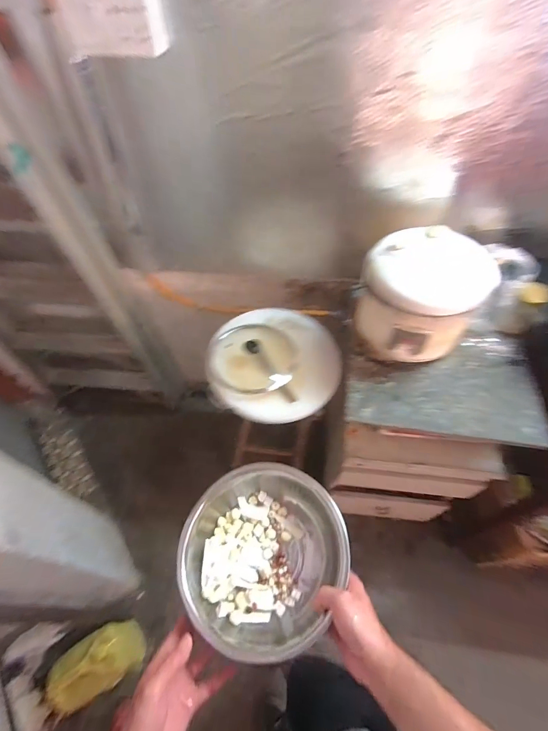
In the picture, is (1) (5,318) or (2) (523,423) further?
(1) (5,318)

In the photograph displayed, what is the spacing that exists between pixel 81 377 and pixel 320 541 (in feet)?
4.843

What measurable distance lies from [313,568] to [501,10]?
1.024m

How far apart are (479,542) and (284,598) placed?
118.6 centimetres

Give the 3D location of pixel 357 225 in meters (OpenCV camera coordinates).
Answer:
(0.248, -0.417, 1.025)

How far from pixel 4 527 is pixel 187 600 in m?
0.418

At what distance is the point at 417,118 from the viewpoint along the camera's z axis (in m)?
0.777

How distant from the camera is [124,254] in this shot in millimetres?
1128

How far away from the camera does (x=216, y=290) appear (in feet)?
4.211

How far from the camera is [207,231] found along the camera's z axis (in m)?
1.131

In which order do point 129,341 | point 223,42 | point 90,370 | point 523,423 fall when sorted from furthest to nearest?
point 90,370, point 129,341, point 523,423, point 223,42

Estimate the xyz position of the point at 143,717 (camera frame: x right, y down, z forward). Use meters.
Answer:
(-0.144, 0.387, 0.379)

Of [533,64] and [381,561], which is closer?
[533,64]

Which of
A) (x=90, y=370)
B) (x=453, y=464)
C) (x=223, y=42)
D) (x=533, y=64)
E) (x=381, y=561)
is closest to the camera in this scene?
(x=533, y=64)

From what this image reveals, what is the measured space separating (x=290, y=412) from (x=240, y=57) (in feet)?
2.747

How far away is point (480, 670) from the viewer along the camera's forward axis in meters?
1.238

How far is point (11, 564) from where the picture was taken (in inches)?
24.54

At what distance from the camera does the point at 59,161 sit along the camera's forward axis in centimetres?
83.4

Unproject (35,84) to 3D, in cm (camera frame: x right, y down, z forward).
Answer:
(-52.9, -62.4, 76.3)

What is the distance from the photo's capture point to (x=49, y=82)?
786 millimetres

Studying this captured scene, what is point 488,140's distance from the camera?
797 mm

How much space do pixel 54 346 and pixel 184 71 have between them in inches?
47.54

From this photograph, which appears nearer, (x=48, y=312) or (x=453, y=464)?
(x=453, y=464)
